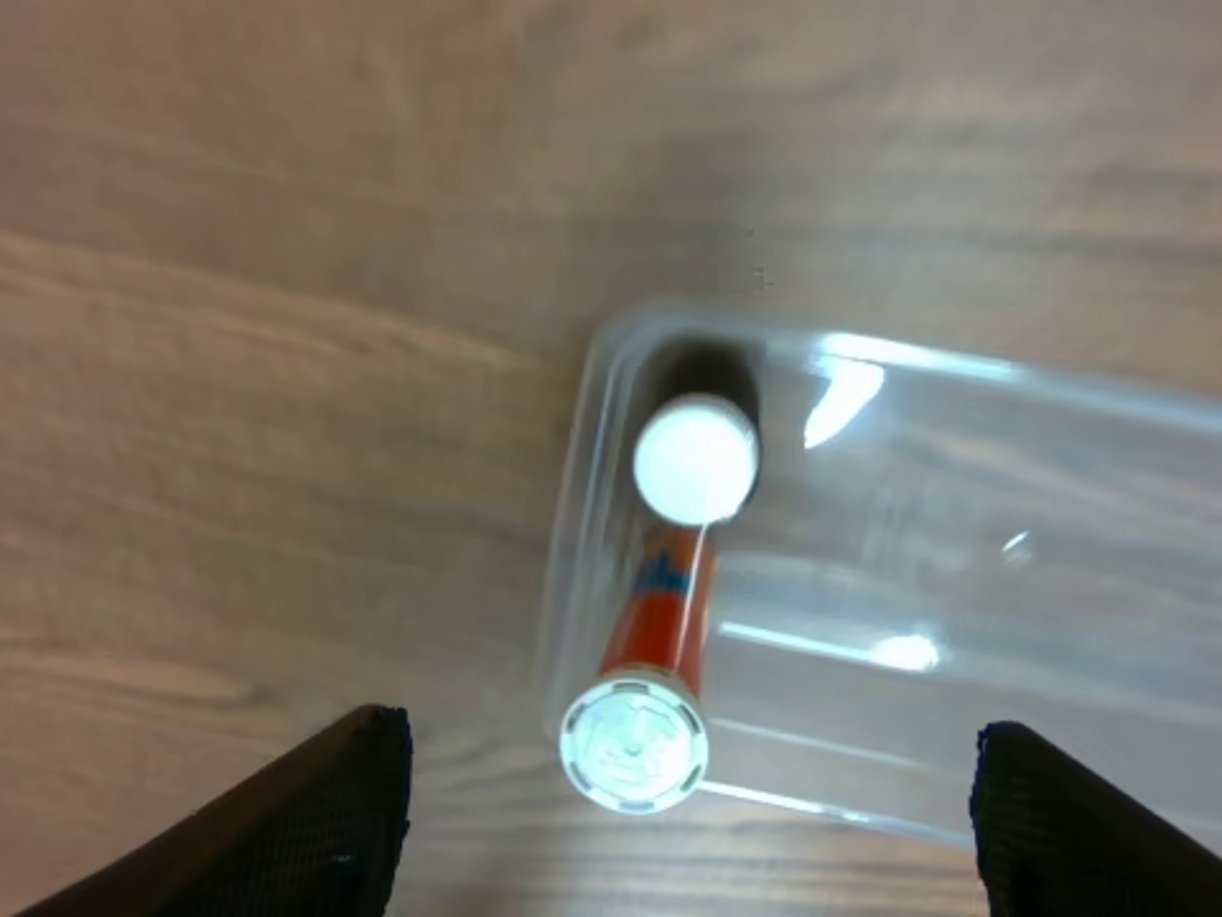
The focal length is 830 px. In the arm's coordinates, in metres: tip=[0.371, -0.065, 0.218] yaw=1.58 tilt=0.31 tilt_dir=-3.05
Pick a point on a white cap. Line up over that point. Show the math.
White cap: pixel (698, 436)
Spot straight below the gripper: (697, 531)
Gap right in the image ≈ 0.000 m
Gap up in the image ≈ 0.024 m
Image right, in the arm's axes = (cos(yaw), sin(yaw)) = (cos(1.58), sin(1.58)) = (-0.009, 1.000)
Image up, in the arm's axes = (-sin(yaw), cos(yaw)) = (-1.000, -0.009)
Move = gap right * image right + gap up * image up = 0.000 * (-0.009, 1.000) + 0.024 * (-1.000, -0.009) = (-0.024, 0.000) m
Target = tip + move = (0.371, -0.065) + (-0.024, 0.000) = (0.347, -0.065) m
Distance to move = sqrt((-0.024)^2 + 0.000^2) = 0.024 m
Already lined up (within 0.02 m)? 0.024 >= 0.02, so no
